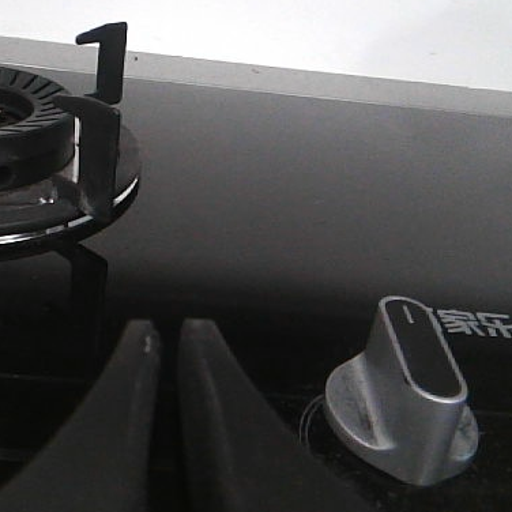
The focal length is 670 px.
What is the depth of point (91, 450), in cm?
7.5
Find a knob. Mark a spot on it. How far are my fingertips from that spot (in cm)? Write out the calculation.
Where the fingertips would meet: at (170, 369), depth ~ 11.6 cm
Knob: at (403, 390), depth ~ 17.9 cm
Ahead = object depth - fingertip depth = 17.9 - 11.6 = 6.3 cm
Right of the fingertips ~ 6.1 cm
Down from the fingertips ~ 2.3 cm
Total distance = sqrt(ahead**2 + right**2 + down**2) = sqrt(6.3**2 + 6.1**2 + 2.3**2) = 9.1 cm
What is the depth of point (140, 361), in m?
0.10
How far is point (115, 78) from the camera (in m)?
0.40
